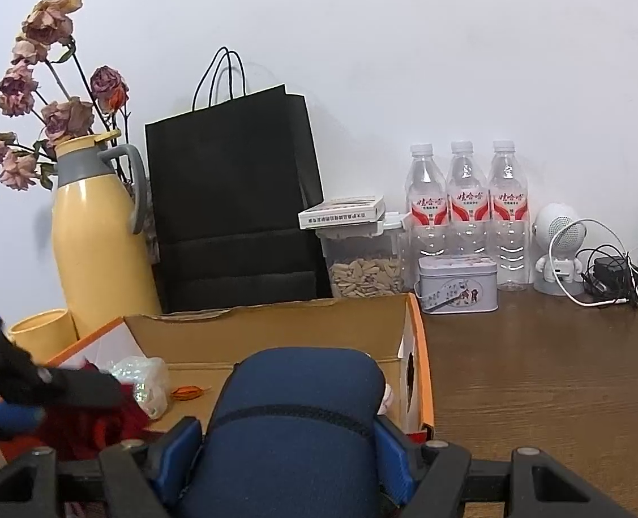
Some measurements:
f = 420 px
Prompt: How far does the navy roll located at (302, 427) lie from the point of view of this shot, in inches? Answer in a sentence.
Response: Along the camera's viewing axis, the navy roll located at (302, 427) is 4.2 in out.

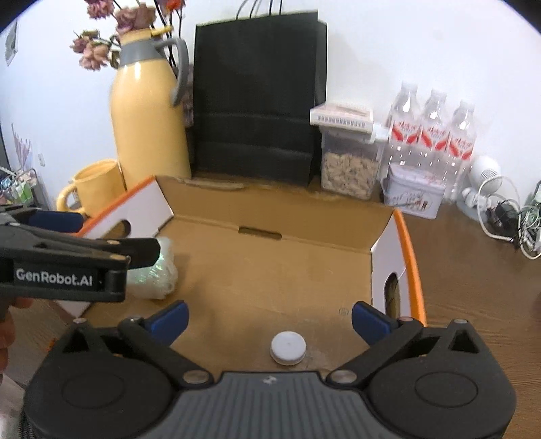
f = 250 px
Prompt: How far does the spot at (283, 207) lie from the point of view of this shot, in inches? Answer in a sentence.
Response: Along the camera's viewing axis, the spot at (283, 207) is 11.8 in out.

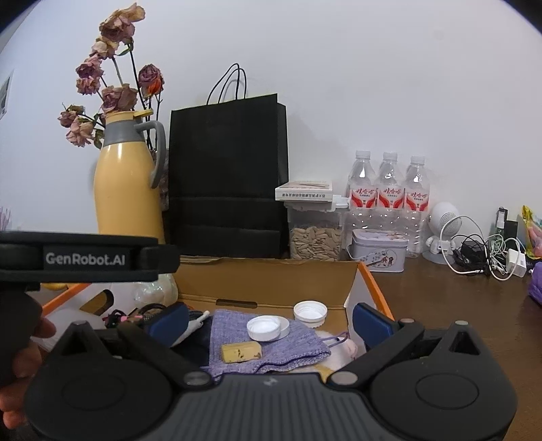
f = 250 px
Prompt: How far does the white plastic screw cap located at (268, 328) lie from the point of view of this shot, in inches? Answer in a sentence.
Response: Along the camera's viewing axis, the white plastic screw cap located at (268, 328) is 8.3 in out.

